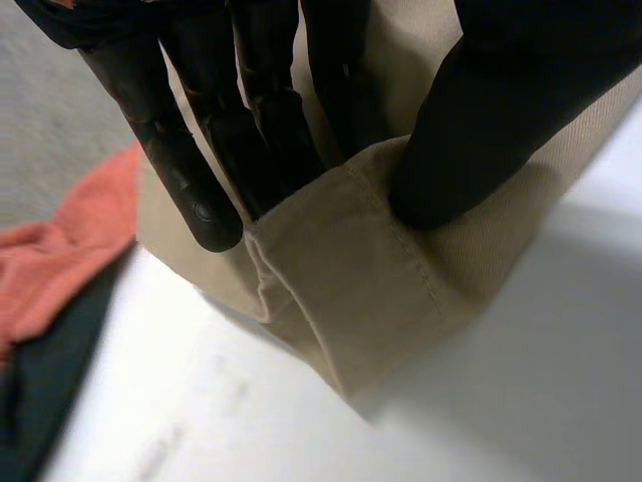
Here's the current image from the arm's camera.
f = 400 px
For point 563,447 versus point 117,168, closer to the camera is point 563,447.
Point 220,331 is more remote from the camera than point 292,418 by 1.9 inches.
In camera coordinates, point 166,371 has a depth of 9.5 inches.
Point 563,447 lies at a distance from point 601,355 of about 1.5 inches.
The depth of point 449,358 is 6.8 inches.
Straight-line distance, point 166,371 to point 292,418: 3.8 inches.
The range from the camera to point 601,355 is 5.9 inches.
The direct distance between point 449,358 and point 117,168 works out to 15.8 inches.
